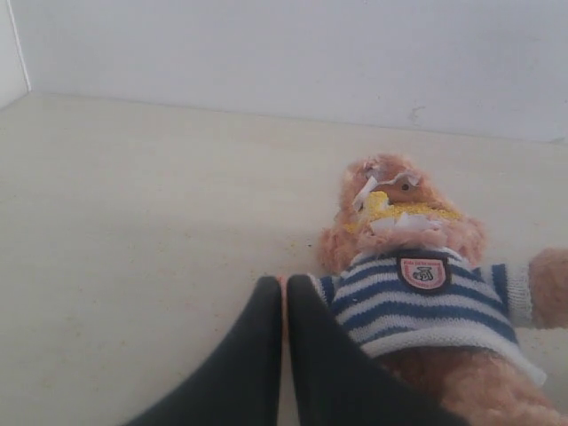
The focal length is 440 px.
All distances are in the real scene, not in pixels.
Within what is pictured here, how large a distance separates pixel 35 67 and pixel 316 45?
0.405 meters

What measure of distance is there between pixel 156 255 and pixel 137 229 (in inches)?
1.70

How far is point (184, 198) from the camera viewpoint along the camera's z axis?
46.5cm

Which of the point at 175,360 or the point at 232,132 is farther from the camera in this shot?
the point at 232,132

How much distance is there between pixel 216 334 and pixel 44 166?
30.8 cm

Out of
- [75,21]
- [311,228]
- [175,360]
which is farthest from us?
[75,21]

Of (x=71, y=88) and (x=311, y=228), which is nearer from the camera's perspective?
(x=311, y=228)

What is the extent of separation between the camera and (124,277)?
370mm

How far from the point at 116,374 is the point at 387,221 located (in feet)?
0.705

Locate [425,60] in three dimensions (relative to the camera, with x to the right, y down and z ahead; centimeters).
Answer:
(18.3, -17.0, 56.3)

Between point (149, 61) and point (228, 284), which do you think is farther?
point (149, 61)

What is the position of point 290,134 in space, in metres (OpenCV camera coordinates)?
(0.011, -0.080, 0.595)

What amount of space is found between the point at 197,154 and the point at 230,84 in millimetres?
133

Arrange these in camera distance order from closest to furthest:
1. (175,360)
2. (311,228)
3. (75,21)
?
(175,360) → (311,228) → (75,21)

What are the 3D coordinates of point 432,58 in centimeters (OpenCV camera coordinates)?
(19.1, -17.2, 56.0)

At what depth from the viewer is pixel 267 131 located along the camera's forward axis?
599 millimetres

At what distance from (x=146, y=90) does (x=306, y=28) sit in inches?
9.73

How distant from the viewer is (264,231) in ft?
1.402

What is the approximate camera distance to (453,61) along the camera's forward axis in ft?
1.837

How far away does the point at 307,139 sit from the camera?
1.922 feet

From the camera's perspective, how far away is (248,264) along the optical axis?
0.390 meters

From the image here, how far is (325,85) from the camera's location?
1.963ft

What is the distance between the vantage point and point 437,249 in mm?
287
